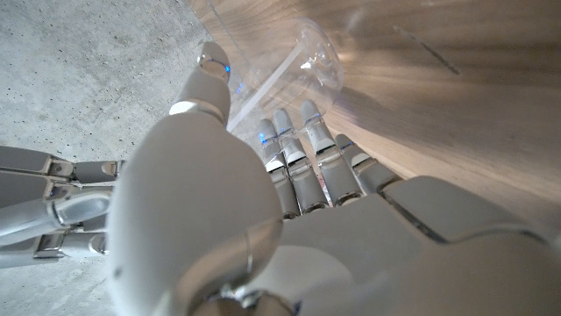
I'd like the distance from the camera to the spot at (405,17). Give it in inches.
3.6 inches
camera to the spot at (441,57) distance pls
Give it in inches.
3.6 inches
How far off is the spot at (74,195) from whoever took this picture, in inches?
7.1 inches
quick q: the spot at (436,46) farther from cam than the spot at (121,97)?
No
the depth at the spot at (401,269), in inches?
2.0 inches
how far apart the spot at (74,195) and the spot at (405,17)
Give it in inches.
11.0 inches
Please give distance of the spot at (441,57) from the spot at (401,269). Give it in inches.
3.6 inches
